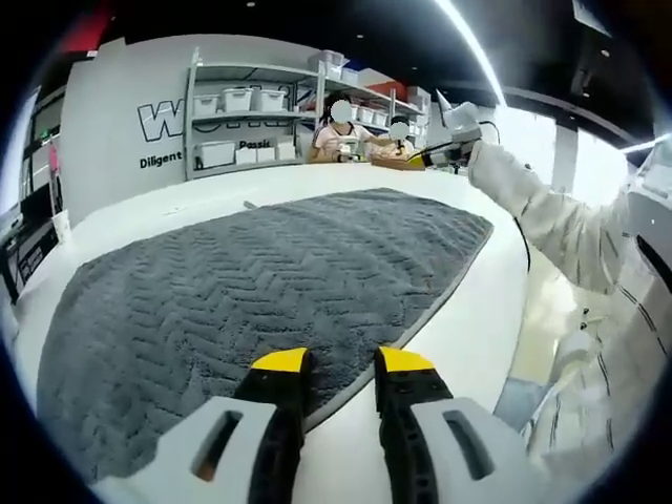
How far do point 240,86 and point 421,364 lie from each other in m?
3.06

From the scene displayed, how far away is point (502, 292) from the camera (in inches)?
7.13

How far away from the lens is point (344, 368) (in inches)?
4.47

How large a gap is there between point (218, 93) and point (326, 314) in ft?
9.54

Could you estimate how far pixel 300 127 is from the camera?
110.29 inches

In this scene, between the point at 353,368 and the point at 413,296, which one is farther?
the point at 413,296

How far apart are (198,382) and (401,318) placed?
14.1cm

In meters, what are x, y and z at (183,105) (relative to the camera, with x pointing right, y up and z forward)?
(-1.791, 1.664, 1.625)

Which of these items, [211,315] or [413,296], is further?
[413,296]

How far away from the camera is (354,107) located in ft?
8.83

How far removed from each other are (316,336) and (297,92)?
3404mm

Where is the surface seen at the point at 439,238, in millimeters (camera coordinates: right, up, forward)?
(138, 18, 288)

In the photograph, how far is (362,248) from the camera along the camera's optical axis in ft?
0.82

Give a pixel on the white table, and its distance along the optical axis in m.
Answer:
[462,315], 0.156 m

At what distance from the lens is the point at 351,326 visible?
0.475 ft

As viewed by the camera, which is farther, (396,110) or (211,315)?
(396,110)

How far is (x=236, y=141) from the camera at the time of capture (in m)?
2.31

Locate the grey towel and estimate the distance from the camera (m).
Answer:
(263, 278), 0.189 m

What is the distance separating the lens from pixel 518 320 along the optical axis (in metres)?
0.14
